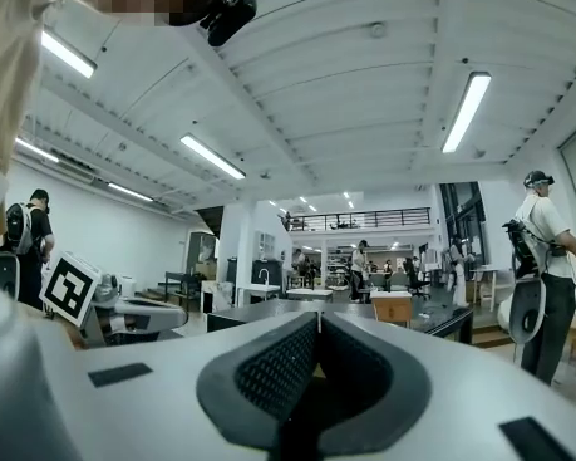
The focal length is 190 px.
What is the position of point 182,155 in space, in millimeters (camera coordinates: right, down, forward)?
(-1914, -1288, 3091)

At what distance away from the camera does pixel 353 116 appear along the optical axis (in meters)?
1.95

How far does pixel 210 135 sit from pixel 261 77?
1.30 m

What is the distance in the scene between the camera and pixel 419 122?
179.5 centimetres

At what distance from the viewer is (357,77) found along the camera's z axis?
1.42m

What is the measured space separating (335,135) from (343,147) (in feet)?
1.04

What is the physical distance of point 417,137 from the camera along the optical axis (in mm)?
2072

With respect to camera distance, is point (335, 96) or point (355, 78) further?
point (335, 96)

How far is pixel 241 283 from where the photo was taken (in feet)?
12.78

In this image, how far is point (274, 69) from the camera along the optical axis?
1.48 m

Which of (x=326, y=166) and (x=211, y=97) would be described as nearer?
(x=211, y=97)

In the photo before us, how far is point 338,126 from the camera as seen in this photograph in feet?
7.13

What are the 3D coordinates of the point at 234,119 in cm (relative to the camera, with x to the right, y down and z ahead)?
(-74.5, -140.8, 222.7)

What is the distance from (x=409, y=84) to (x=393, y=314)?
3062 millimetres

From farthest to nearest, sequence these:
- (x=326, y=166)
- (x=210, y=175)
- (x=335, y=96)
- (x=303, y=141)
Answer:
(x=210, y=175) → (x=326, y=166) → (x=303, y=141) → (x=335, y=96)

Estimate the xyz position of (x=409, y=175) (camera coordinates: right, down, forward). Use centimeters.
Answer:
(225.2, -102.9, 294.7)

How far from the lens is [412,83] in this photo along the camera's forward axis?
4.307 ft

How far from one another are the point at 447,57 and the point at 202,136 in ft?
10.26

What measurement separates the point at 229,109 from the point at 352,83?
1469mm

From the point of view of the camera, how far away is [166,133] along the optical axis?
250.3cm

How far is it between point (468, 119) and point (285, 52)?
1.92m

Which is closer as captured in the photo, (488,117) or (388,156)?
(488,117)

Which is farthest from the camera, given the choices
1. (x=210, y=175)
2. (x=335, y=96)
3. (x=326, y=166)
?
(x=210, y=175)
